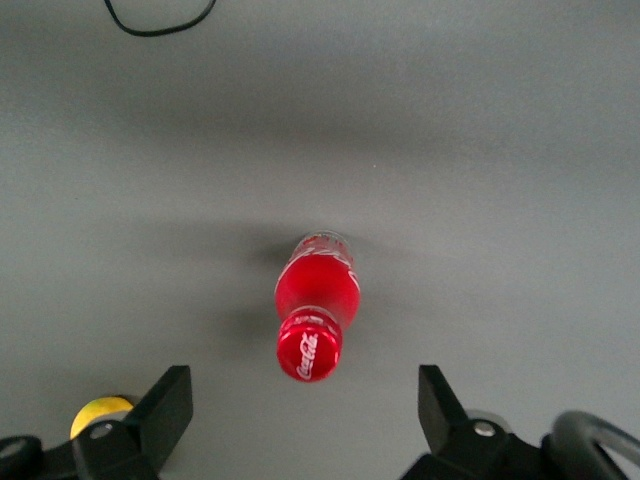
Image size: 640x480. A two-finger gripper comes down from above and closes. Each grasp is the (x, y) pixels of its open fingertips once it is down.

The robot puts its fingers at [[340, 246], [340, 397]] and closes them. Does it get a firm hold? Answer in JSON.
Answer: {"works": true}

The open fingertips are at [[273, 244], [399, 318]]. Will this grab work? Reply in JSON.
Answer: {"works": false, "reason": "slips"}

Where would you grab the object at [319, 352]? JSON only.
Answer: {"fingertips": [[260, 317], [364, 331]]}

